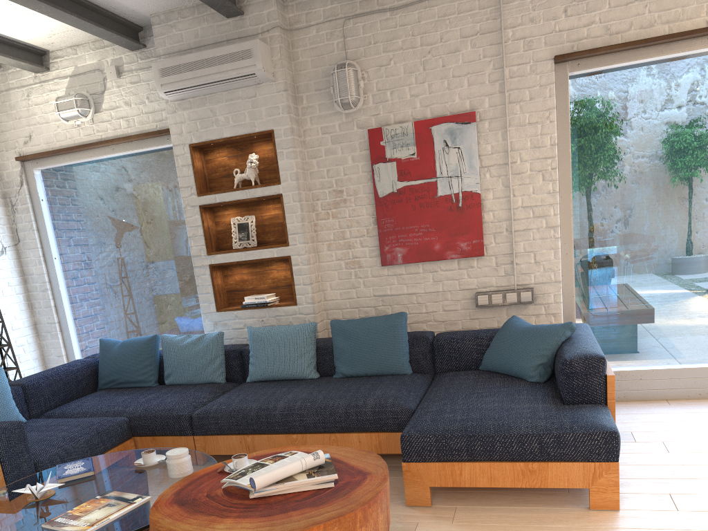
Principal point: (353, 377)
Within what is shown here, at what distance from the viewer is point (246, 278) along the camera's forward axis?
4.79 m

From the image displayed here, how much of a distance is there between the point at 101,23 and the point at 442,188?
2601mm

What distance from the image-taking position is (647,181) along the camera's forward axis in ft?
13.0

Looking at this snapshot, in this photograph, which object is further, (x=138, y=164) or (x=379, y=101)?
(x=138, y=164)

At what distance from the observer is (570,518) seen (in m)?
2.74

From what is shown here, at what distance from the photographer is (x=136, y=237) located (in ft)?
16.7

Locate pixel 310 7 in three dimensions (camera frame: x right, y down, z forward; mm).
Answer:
(-298, -2553, 4152)

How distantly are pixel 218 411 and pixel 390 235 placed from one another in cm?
177

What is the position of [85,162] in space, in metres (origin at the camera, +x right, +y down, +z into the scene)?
(-2.24, -1.79, 5.03)

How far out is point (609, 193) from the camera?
4026mm

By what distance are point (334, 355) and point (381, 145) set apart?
1509mm

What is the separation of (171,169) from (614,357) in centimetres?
369

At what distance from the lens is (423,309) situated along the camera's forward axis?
4.46m

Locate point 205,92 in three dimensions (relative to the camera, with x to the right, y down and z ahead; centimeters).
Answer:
(-105, -202, 428)

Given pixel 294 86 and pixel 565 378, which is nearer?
pixel 565 378

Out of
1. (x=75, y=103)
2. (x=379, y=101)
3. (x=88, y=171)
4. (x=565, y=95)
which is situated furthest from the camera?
(x=88, y=171)

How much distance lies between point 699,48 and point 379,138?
2.02m

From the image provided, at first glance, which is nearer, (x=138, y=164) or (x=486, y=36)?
(x=486, y=36)

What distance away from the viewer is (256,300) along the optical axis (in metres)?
4.62

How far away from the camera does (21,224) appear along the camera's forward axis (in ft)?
17.2

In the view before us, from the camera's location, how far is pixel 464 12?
3903 millimetres

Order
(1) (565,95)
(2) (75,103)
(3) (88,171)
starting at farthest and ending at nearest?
(3) (88,171) → (2) (75,103) → (1) (565,95)

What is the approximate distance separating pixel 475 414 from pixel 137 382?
2.73m
